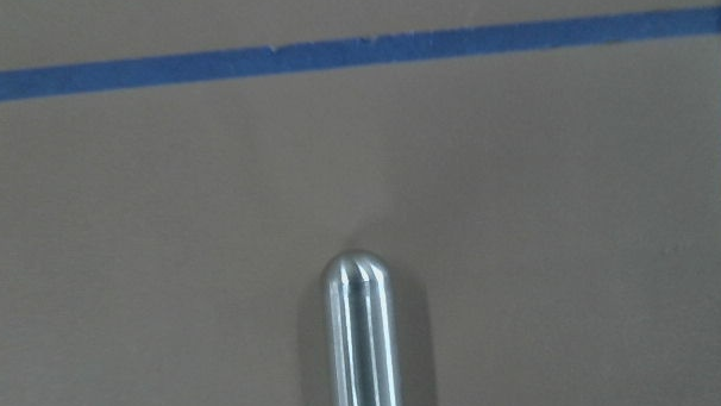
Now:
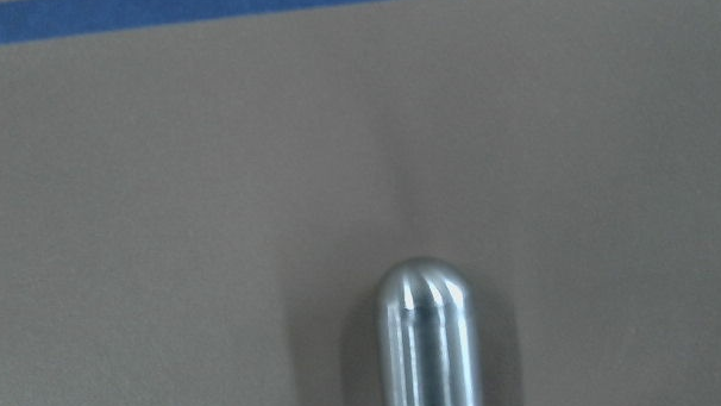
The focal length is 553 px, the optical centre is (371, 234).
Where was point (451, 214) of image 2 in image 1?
[379, 221]
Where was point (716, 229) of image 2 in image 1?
[571, 234]
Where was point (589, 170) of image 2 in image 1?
[478, 191]
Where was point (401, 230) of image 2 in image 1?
[343, 232]
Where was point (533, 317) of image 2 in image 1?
[440, 298]
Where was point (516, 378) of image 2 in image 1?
[429, 344]
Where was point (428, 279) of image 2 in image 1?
[358, 263]
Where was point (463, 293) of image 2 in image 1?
[383, 273]
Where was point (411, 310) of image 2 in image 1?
[346, 284]
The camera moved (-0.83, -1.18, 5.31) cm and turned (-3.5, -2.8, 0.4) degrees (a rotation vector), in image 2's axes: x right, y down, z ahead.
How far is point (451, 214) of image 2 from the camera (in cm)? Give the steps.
Same point in image 1: (379, 221)
Lens distortion: small
Without the rotation = (379, 221) rotated by (3.5, 2.8, -0.4) degrees = (406, 187)
Parallax in x = 406 − 451 = -45 px
Pixels from centre = 406 − 371 = 35 px
Depth = (focal length × move right − pixels from centre × move ahead) ÷ parallax = (553 × (-0.83) − 35 × 5.31) ÷ (-45) = (-458.99 − 185.85) ÷ (-45) = -644.84 ÷ (-45) = 14.3 cm
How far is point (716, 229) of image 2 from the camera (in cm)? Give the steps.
Same point in image 1: (571, 234)
Lens distortion: small
Without the rotation = (571, 234) rotated by (3.5, 2.8, -0.4) degrees = (602, 198)
Parallax in x = 602 − 716 = -114 px
Pixels from centre = 602 − 371 = 231 px
Depth = (focal length × move right − pixels from centre × move ahead) ÷ parallax = (553 × (-0.83) − 231 × 5.31) ÷ (-114) = (-458.99 − 1226.61) ÷ (-114) = -1685.6 ÷ (-114) = 14.8 cm
